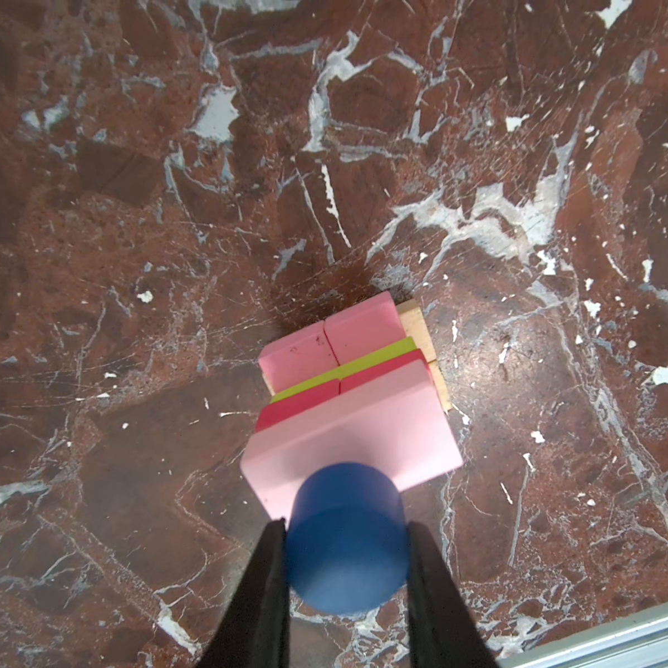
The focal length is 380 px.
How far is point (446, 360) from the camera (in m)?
0.184
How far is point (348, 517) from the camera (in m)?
0.084
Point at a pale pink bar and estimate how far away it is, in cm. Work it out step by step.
Position in the image: (381, 425)
Edge pixels: (255, 492), (442, 411)
Span in pixels = √((442 − 255)² + (492 − 411)²) = 204 px
Actual span ≈ 6.0 cm
Depth = focal length × actual span ÷ span in pixels = 380 × 6.0 ÷ 204 = 11.2 cm
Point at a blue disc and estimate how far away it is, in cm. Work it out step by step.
Position in the image: (348, 544)
Edge pixels: (286, 542), (406, 534)
Span in pixels = √((406 − 286)² + (542 − 534)²) = 120 px
Actual span ≈ 2.8 cm
Depth = focal length × actual span ÷ span in pixels = 380 × 2.8 ÷ 120 = 8.9 cm
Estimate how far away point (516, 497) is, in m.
0.211
